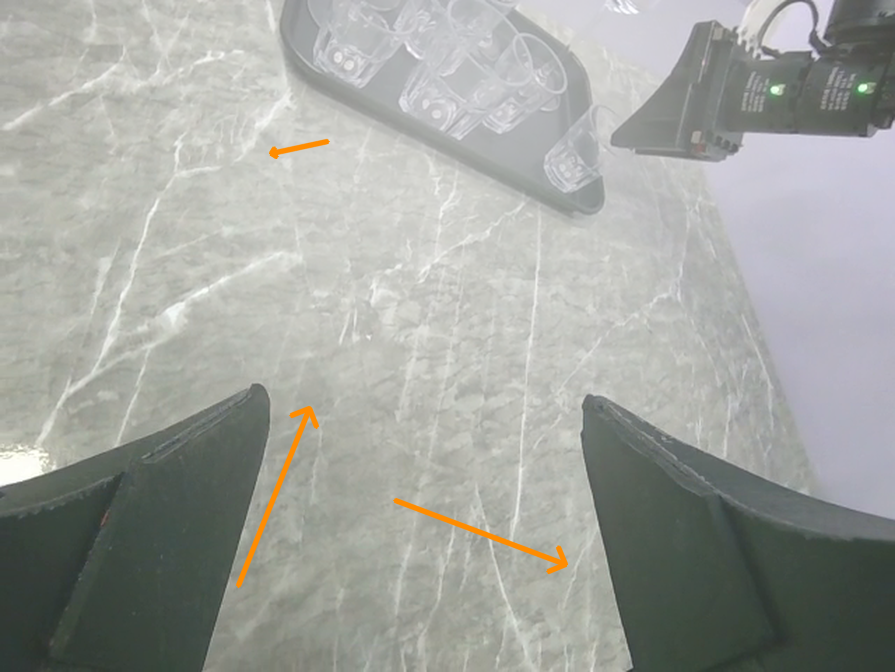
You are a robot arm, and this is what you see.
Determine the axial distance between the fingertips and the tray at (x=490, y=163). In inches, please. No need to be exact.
14
